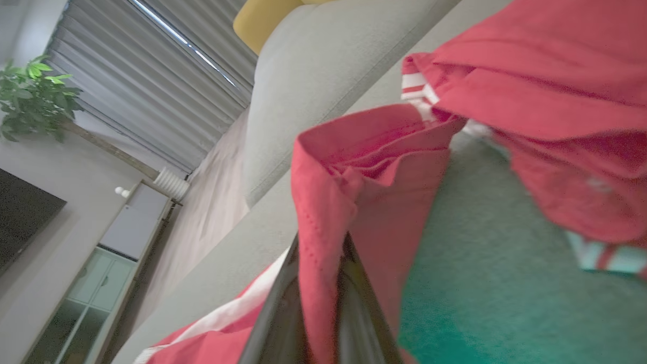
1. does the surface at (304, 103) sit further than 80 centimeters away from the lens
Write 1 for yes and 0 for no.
0
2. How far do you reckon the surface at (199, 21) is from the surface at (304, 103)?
326.4 centimeters.
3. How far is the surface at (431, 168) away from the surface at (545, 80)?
5.7 centimeters.
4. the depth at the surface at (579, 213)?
8.4 centimeters.
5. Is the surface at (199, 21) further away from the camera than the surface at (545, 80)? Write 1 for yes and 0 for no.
1
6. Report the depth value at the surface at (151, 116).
340.8 centimeters.
